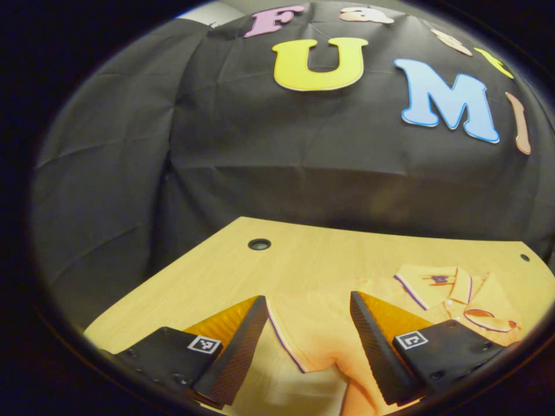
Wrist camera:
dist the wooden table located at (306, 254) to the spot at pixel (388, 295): 20.2 centimeters
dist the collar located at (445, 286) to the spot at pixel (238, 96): 80.5 centimeters
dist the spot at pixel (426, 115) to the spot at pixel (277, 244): 57.6 centimeters
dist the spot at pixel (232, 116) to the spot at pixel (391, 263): 66.7 centimeters
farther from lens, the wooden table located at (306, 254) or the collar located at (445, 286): The wooden table
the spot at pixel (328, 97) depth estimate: 42.6 centimeters
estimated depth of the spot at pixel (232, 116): 54.6 centimeters
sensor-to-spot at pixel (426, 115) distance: 32.4 centimeters
